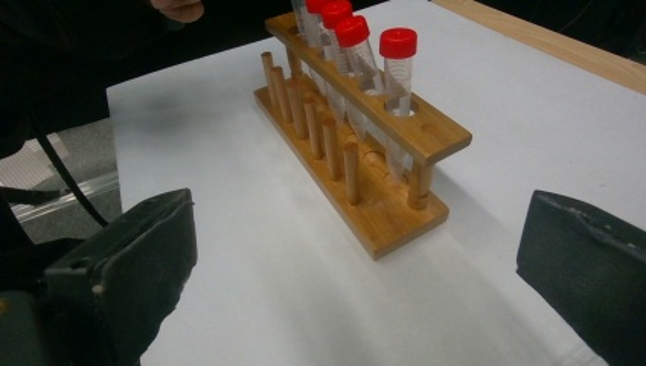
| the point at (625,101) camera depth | 32.9 cm |
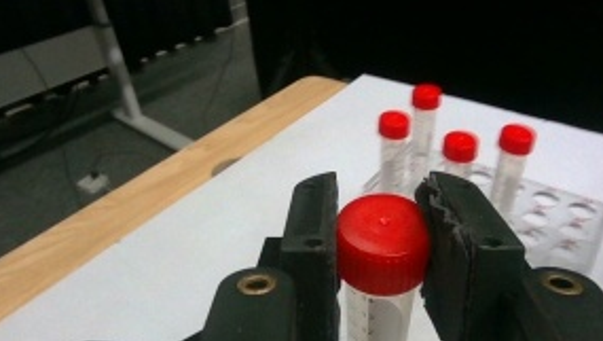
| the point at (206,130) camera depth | 176.6 cm |
